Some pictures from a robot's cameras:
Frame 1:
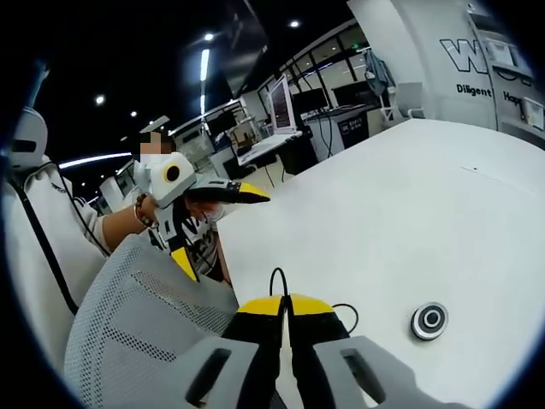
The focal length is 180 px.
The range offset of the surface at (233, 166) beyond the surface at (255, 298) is 349.1 cm.
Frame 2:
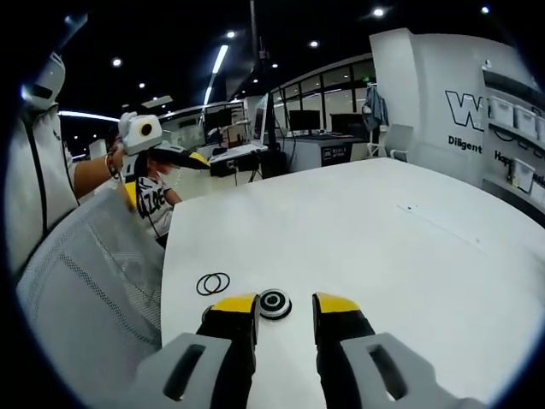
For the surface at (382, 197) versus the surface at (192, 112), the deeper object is the surface at (192, 112).
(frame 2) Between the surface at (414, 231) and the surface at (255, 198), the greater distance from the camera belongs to the surface at (255, 198).
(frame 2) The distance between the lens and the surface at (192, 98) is 424.9 cm.
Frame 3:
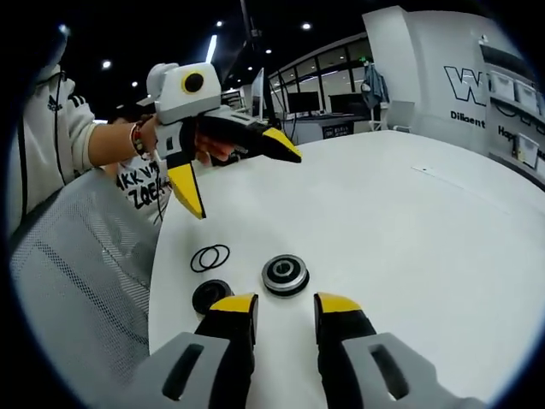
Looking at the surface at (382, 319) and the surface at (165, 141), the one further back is the surface at (165, 141).
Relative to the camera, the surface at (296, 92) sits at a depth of 226.7 cm.
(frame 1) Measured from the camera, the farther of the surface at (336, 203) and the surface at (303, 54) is the surface at (303, 54).
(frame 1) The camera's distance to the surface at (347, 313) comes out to 16.9 cm.
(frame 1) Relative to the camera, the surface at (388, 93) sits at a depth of 165.5 cm.
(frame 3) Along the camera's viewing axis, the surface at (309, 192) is 32.4 cm out.
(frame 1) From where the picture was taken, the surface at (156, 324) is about 13.0 cm away.
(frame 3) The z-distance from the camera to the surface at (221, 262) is 20.7 cm.
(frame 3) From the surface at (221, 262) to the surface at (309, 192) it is 19.7 cm.
